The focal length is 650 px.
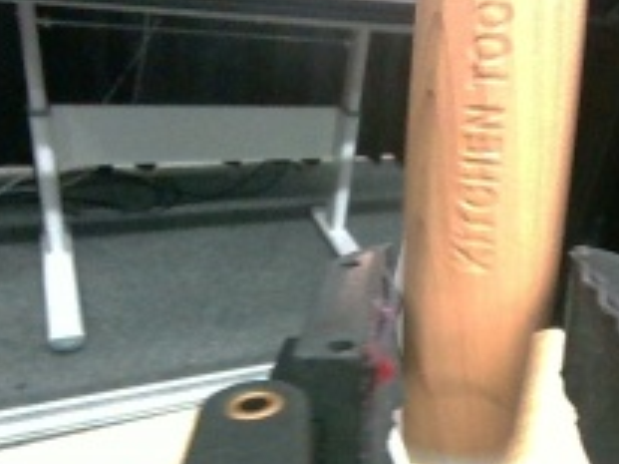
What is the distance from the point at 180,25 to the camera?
165.5 centimetres

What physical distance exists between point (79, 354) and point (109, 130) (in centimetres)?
49.7

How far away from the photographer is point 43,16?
1569 mm

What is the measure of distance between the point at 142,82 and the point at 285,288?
2.030ft

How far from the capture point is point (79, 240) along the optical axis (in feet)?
5.61

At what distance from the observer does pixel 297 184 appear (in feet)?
6.91

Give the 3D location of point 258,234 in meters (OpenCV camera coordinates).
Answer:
(-0.131, 0.011, 1.830)

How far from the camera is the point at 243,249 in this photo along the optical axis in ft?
5.77

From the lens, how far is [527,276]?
0.335 feet

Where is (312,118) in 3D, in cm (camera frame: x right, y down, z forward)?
(1.5, -28.8, 169.9)

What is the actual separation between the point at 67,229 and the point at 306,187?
2.306ft

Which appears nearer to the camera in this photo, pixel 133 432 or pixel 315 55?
pixel 133 432

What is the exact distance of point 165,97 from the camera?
1746 millimetres

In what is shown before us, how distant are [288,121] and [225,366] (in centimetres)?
64.7

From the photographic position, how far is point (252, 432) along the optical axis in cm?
6.7

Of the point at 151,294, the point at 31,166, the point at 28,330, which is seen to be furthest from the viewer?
the point at 31,166

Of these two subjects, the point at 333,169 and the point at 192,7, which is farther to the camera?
the point at 333,169

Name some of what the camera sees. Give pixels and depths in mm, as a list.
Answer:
- wooden handle [491,178]: 95 mm
